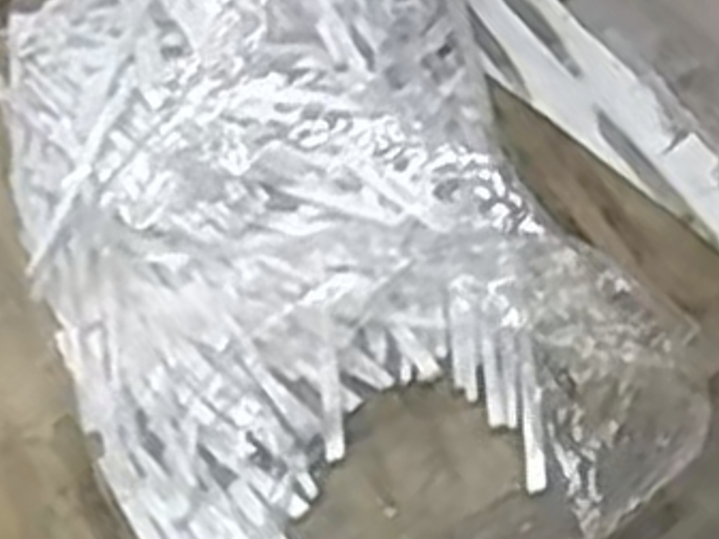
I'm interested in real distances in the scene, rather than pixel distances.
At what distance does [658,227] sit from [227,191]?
0.139 meters

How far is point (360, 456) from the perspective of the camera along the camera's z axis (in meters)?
0.432

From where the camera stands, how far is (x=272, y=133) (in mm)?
473

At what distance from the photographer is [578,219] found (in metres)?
0.484

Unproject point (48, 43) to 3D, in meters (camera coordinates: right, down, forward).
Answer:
(-0.103, -0.076, 0.510)

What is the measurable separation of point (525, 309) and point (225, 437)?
94 mm

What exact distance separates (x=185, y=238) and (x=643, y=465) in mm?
156

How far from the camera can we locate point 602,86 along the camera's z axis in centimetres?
52.5

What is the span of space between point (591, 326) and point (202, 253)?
0.122 metres

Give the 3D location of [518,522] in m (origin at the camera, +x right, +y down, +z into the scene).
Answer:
(0.045, 0.071, 0.412)

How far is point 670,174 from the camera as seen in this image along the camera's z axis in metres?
0.495

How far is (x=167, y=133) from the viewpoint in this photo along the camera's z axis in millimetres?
472

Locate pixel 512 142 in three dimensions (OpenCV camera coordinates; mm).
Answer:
(53, -44, 506)

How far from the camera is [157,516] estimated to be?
423 mm

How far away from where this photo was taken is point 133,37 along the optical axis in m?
0.496

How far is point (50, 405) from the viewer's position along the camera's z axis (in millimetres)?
461

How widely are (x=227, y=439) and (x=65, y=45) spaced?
155mm
